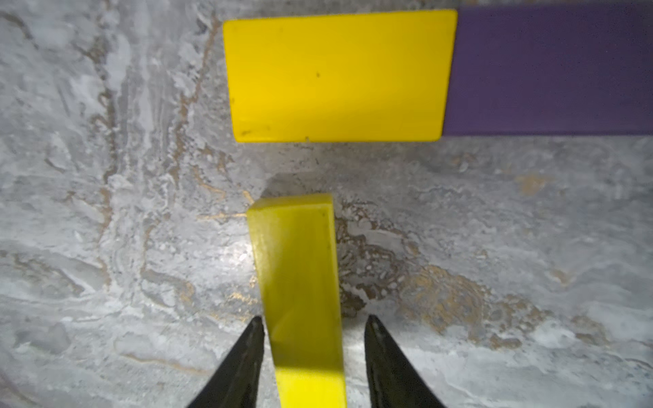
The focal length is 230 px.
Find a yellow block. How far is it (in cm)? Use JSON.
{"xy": [332, 78], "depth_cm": 6.3}
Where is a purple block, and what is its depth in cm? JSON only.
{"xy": [552, 68], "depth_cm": 5.9}
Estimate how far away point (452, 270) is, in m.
0.09
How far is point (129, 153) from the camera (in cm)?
9.0
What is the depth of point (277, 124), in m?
0.07
